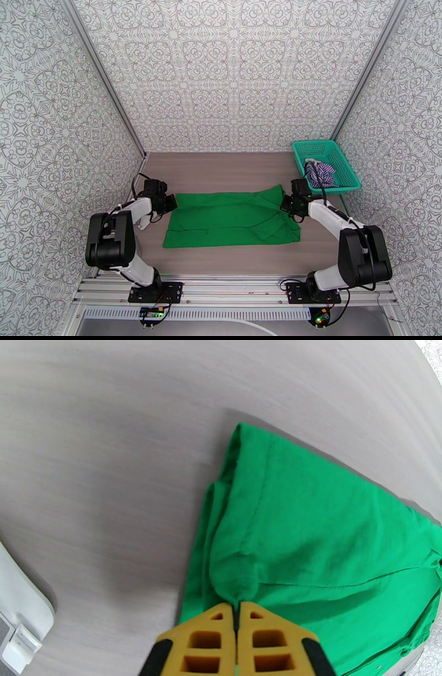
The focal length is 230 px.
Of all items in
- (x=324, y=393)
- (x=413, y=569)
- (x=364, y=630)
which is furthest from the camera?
(x=413, y=569)

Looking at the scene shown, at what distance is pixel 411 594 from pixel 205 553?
0.300 metres

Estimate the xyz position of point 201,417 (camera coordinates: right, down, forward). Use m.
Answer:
(-0.012, -0.041, 0.103)

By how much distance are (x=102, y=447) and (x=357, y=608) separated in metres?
0.216

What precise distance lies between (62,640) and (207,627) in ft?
0.295

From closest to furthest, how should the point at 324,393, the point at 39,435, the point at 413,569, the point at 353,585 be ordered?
1. the point at 39,435
2. the point at 324,393
3. the point at 353,585
4. the point at 413,569

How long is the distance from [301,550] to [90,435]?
0.125 meters

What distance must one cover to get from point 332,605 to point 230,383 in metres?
0.162

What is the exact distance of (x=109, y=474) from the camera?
0.089 meters

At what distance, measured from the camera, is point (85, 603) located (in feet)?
0.285

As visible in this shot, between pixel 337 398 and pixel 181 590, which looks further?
pixel 337 398

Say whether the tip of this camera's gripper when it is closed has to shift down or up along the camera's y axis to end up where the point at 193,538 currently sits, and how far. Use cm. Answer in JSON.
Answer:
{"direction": "up", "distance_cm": 3.2}

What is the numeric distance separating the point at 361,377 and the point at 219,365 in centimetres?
13.2

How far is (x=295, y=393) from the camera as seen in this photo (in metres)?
0.122

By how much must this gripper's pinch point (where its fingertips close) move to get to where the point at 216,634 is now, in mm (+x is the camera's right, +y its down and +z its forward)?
(-6, -5, -22)

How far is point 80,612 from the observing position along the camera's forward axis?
0.086 m

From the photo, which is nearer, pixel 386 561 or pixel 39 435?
pixel 39 435

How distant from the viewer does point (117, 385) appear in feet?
0.282

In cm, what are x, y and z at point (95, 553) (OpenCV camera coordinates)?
(-5.9, 2.2, 8.9)

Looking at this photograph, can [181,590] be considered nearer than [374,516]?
Yes

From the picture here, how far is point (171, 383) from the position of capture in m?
0.095

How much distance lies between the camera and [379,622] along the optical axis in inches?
7.42

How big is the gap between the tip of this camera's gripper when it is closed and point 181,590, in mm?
30

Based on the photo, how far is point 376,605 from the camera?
17.7 cm

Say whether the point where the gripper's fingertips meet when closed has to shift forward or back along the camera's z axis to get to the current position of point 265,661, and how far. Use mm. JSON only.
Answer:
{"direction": "back", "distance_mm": 34}

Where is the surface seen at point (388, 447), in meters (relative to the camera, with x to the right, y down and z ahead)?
(0.145, -0.051, 0.166)

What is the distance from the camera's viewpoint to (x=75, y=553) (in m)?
0.085
